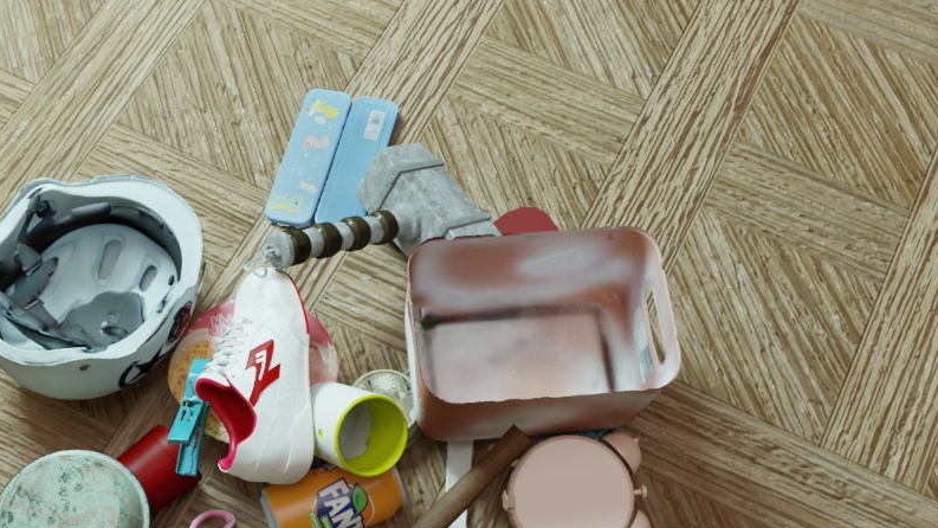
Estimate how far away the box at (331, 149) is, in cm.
135.2
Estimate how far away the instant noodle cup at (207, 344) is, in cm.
120.4
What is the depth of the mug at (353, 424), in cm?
110.5
